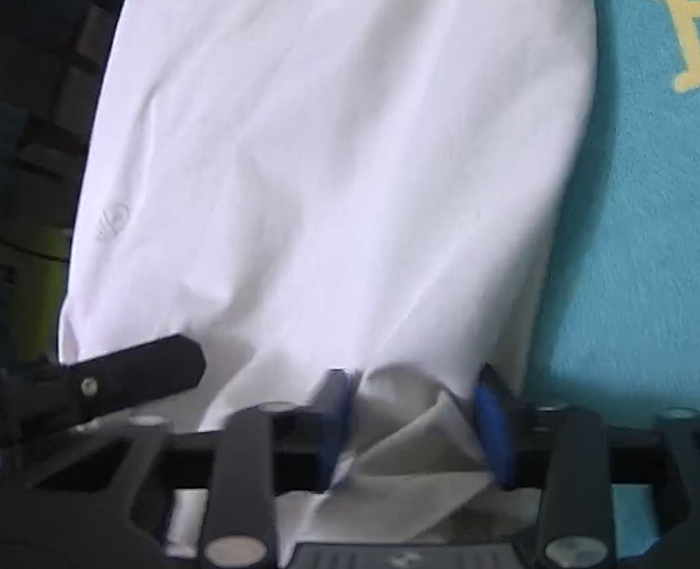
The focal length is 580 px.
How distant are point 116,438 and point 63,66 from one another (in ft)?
6.358

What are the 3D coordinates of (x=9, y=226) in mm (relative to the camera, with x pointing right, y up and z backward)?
(-779, 118, -1164)

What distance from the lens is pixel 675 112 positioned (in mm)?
149

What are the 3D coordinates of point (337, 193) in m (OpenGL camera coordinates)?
(-0.005, 0.032, -0.202)

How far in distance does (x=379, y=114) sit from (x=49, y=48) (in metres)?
1.619

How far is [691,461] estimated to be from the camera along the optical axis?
2.74 inches

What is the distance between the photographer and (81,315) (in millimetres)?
351

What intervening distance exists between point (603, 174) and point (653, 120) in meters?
0.023

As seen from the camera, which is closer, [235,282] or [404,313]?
[404,313]

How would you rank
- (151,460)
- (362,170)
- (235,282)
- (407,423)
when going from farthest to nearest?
(235,282) → (362,170) → (407,423) → (151,460)

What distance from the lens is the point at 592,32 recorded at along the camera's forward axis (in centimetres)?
15.7

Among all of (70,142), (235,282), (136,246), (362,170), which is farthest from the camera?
(70,142)

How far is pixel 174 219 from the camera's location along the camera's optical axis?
29.2 cm

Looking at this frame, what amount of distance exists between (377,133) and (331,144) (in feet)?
0.060

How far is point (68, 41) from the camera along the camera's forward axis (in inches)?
56.23

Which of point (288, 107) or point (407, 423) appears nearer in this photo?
point (407, 423)

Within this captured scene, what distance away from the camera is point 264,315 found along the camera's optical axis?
0.222 metres

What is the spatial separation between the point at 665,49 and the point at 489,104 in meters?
0.062

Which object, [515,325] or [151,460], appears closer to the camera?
[151,460]

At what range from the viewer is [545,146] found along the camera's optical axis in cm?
14.2

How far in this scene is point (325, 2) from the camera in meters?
0.217

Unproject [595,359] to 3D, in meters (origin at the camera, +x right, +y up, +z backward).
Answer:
(0.069, -0.022, -0.155)

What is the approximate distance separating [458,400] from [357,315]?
1.63 inches
